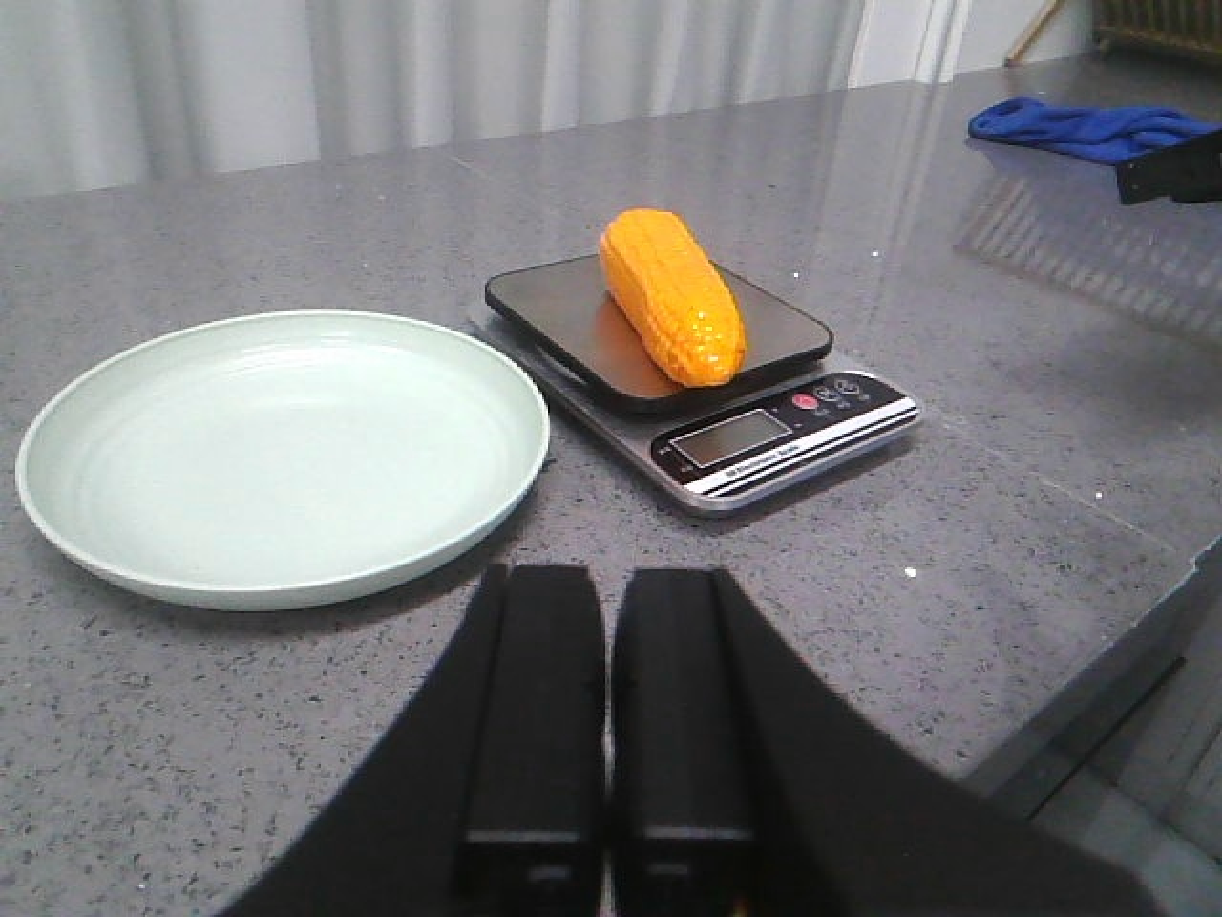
required jaw opening for the corn ... 4.7 cm
nearest to cam (the blue cloth|the scale) ... The scale
the corn depth ... 41.6 cm
